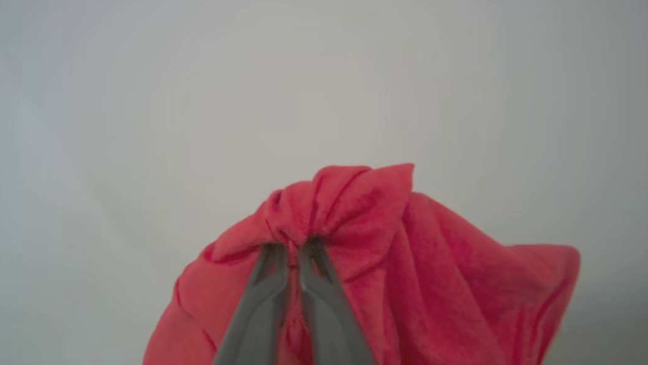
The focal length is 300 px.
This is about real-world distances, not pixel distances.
How far would I have to move to get from the spot at <613, 119> to the spot at <630, 104> in a straight line?
Around 1.0 inches
Tell me the distance from the viewpoint to the spot at <606, 108>.
Around 15.7 inches
Please report the distance between the lens and the spot at <630, 104>.
Around 15.6 inches
